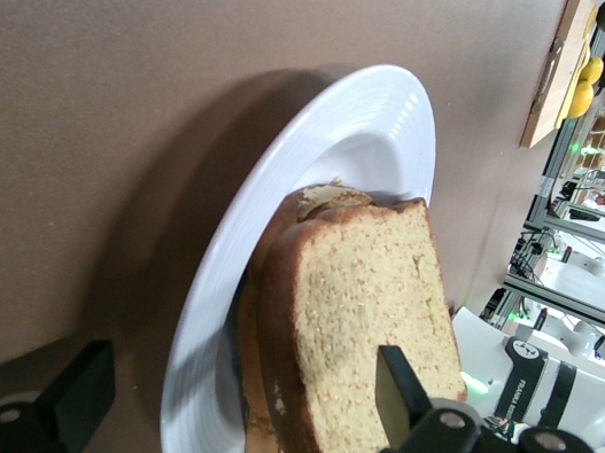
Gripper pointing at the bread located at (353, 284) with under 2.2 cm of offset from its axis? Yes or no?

no

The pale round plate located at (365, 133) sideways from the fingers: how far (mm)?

right by 52 mm

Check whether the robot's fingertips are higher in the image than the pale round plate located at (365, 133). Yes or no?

no

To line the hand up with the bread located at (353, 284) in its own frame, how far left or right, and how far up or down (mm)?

right by 44 mm, up by 25 mm

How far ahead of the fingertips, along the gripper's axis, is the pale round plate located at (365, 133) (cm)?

4.7 cm

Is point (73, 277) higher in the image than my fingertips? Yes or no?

yes

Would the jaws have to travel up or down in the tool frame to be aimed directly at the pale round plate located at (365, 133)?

up

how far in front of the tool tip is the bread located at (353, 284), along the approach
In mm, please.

24 mm

